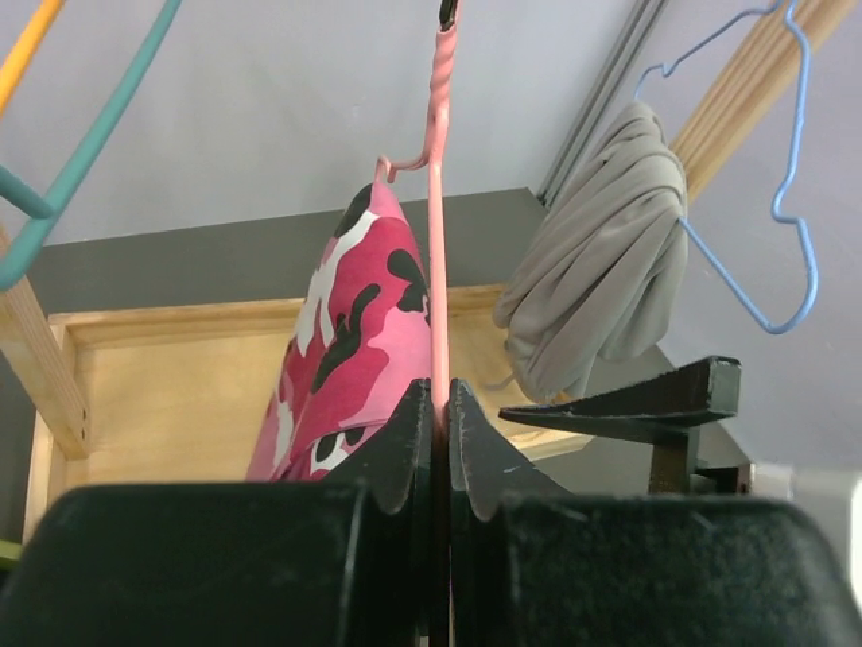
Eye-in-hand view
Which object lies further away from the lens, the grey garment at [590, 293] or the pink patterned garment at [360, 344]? the grey garment
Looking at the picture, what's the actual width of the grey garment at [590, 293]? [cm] roughly 14.8 cm
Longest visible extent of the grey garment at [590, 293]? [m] roughly 0.261 m
